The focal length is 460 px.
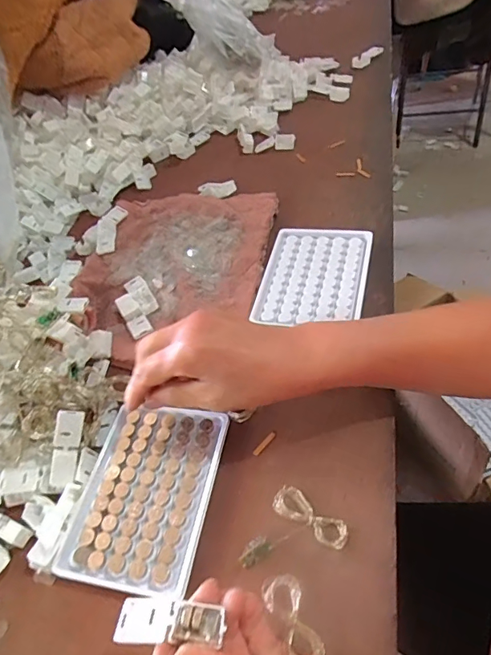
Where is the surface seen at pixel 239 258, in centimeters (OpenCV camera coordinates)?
(-0.6, -7.1, 46.9)

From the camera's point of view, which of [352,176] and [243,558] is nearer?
[243,558]

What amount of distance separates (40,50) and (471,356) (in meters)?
0.636

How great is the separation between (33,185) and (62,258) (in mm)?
133

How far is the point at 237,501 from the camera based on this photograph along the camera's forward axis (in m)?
0.323

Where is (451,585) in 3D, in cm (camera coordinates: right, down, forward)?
(20.8, 26.1, 46.1)

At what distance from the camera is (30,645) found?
0.291 meters

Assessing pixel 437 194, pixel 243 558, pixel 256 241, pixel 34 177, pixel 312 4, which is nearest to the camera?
pixel 243 558

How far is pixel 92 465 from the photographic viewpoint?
35.4 centimetres

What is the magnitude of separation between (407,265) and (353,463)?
4.227ft

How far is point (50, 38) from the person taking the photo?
1.956 feet

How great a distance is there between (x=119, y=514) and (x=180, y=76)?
0.624 metres

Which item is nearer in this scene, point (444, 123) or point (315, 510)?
point (315, 510)

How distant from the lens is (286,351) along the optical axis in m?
0.299

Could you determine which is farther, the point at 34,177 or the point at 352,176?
the point at 34,177

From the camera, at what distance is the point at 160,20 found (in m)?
0.839

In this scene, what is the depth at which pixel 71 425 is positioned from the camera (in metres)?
0.351

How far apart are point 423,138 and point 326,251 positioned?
1552 millimetres

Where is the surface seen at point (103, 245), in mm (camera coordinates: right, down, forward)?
(-159, -92, 512)

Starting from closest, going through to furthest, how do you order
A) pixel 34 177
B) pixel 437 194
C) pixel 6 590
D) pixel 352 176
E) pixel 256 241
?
pixel 6 590 < pixel 256 241 < pixel 352 176 < pixel 34 177 < pixel 437 194

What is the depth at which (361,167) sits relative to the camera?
0.551 m

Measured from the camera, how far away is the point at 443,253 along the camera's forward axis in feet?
4.730

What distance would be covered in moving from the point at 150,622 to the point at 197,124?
65.3cm
